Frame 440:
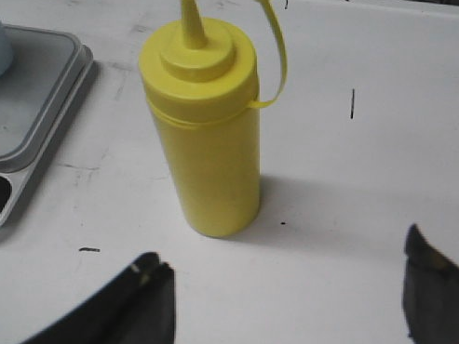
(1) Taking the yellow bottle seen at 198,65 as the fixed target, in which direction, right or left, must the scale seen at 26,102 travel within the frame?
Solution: right
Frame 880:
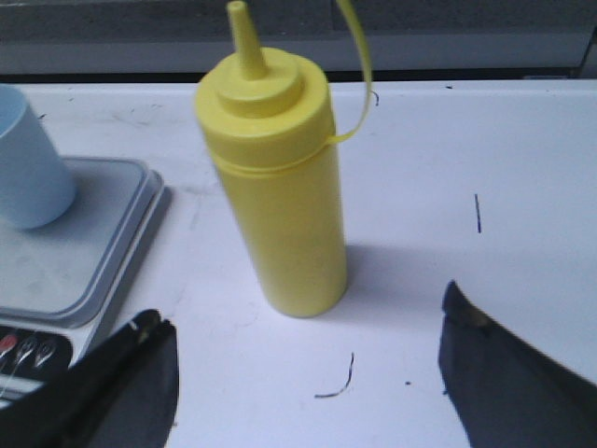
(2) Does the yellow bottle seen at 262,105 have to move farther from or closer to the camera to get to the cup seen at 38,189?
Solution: farther
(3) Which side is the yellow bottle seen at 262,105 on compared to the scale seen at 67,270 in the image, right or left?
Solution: right
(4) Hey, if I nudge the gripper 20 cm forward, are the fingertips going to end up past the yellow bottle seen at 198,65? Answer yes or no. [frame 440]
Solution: yes
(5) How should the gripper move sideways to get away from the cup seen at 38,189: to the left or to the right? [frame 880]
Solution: right
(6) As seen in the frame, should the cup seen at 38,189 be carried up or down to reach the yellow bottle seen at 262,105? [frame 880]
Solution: up
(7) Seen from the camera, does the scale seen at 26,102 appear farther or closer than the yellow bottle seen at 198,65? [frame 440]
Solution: farther
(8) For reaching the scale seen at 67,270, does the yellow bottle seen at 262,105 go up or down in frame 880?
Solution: down
